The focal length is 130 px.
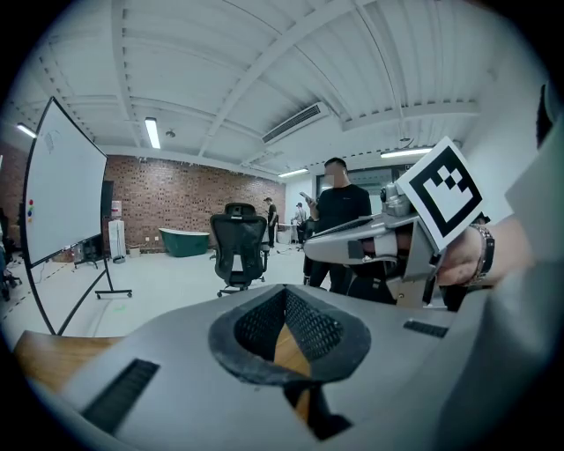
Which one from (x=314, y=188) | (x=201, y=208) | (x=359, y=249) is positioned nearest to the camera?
(x=359, y=249)

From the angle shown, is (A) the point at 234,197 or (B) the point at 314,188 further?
(B) the point at 314,188

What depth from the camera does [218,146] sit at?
3273 millimetres

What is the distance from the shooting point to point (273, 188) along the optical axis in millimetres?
5584

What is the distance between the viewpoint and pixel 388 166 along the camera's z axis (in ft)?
10.485

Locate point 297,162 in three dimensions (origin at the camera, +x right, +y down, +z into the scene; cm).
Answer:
(51.8, -209.2, 435.6)

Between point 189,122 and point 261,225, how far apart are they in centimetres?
288.8

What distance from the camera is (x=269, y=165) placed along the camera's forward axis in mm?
4653

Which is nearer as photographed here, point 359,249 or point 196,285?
point 359,249

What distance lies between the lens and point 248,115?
6.869 ft

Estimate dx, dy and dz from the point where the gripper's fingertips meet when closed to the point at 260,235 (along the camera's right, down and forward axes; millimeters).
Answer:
(-216, 69, 1129)

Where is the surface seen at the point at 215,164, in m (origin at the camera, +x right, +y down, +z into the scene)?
(-2.107, -1.843, 3.728)

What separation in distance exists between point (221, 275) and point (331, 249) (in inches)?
52.93

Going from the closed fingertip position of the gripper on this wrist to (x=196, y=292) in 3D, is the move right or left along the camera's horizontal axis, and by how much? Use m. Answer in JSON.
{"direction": "left", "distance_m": 1.231}

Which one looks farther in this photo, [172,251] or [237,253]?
[172,251]

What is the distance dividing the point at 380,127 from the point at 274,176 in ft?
13.778

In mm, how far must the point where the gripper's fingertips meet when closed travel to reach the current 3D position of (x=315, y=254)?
56

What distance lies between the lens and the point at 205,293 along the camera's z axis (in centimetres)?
158.9

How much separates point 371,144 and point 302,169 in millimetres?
2203

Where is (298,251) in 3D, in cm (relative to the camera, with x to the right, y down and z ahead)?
(49.0, 89.5, 404.1)

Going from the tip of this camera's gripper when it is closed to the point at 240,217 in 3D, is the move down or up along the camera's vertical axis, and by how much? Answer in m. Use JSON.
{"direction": "up", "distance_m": 0.102}

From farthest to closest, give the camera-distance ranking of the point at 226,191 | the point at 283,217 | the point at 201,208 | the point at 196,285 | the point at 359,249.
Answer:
1. the point at 283,217
2. the point at 226,191
3. the point at 201,208
4. the point at 196,285
5. the point at 359,249

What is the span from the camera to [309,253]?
0.159 meters

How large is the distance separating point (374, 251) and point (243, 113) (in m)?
2.916

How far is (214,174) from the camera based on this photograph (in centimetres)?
377.4

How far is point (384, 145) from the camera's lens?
2636mm

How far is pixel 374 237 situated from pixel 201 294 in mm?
2125
